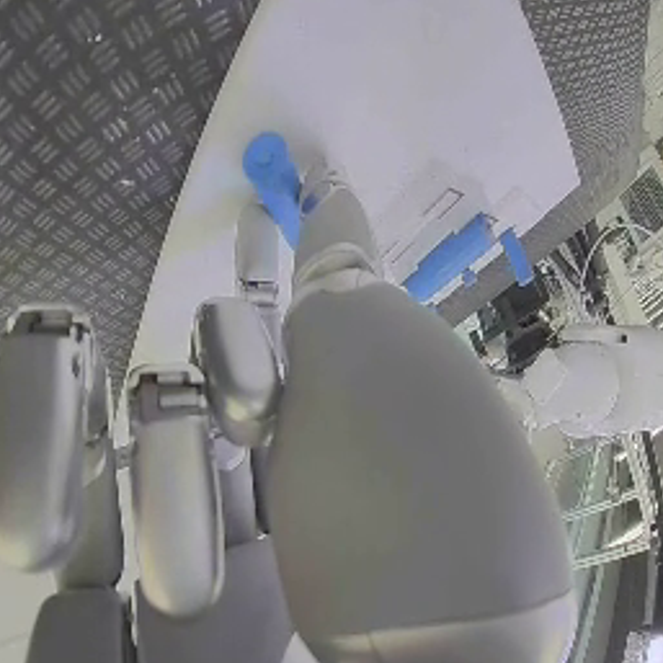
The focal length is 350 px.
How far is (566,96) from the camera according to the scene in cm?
16.5

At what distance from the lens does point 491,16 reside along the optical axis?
9.6 cm

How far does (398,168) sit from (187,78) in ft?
0.33

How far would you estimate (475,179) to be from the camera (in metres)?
0.19

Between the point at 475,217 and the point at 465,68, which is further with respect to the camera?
the point at 475,217

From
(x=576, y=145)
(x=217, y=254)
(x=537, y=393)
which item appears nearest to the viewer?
(x=217, y=254)

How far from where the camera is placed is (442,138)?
144 millimetres

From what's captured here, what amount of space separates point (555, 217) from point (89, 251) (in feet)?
1.66

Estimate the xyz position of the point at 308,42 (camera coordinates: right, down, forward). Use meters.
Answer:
(-0.006, -0.063, 0.082)

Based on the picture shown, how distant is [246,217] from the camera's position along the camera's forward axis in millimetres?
120

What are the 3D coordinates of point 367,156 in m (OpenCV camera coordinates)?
(0.015, -0.057, 0.134)

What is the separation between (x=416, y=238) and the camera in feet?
0.63

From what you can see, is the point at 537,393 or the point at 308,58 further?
the point at 537,393

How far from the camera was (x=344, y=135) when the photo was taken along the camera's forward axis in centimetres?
11.8

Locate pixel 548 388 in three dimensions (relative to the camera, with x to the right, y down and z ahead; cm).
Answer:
(26.1, 5.5, 37.2)

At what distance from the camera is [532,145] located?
192mm

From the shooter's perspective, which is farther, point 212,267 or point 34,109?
point 212,267

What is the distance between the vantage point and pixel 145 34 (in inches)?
2.44

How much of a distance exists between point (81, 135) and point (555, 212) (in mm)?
475

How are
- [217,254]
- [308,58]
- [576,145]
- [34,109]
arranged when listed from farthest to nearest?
[576,145] > [217,254] > [308,58] > [34,109]

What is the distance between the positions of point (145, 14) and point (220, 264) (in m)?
0.10

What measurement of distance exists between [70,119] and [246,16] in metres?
0.05
